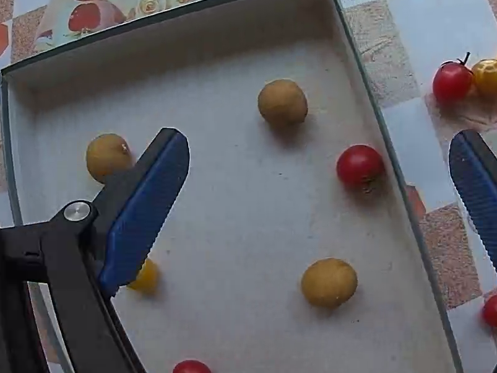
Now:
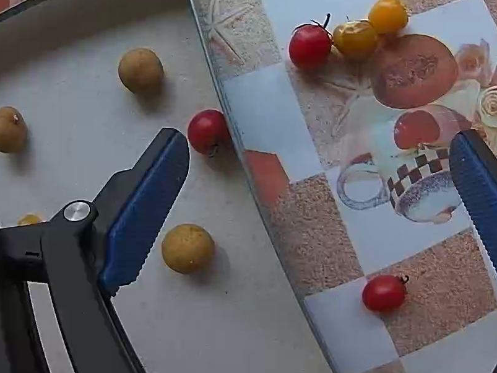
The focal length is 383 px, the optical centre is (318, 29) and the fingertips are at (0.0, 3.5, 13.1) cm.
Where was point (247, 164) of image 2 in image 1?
[404, 201]
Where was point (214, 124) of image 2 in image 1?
[368, 160]
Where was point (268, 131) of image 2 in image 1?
[408, 164]
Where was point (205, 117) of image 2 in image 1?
[357, 153]
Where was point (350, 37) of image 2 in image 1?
[489, 76]
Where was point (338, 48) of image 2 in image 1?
[476, 86]
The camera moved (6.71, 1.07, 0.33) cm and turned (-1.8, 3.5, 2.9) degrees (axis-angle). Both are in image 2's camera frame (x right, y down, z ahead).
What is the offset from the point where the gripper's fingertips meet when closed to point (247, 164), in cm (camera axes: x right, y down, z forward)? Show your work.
In image 1: (404, 201)
Lens distortion: too large to triangulate
Depth by eye ≈ 18.2 cm
Right of the camera ≈ -3.6 cm
Down from the camera ≈ 6.8 cm
From the fingertips = (right, down, depth) - fingertips = (-3.6, 6.8, 18.2) - (0.0, 3.5, 13.1) = (-3.6, 3.3, 5.1) cm
Between the fingers? no
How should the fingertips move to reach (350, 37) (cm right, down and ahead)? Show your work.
In image 1: (489, 76)
Lens distortion: too large to triangulate
Depth by eye ≈ 19.8 cm
Right of the camera = (x - centre x) × depth / focal length = (350 - 318) × 19.8 / 383 = 1.7 cm
Down from the camera = (y - centre y) × depth / focal length = (37 - 29) × 19.8 / 383 = 0.4 cm
From the fingertips = (right, down, depth) - fingertips = (1.7, 0.4, 19.8) - (0.0, 3.5, 13.1) = (1.7, -3.1, 6.7) cm
Between the fingers? no
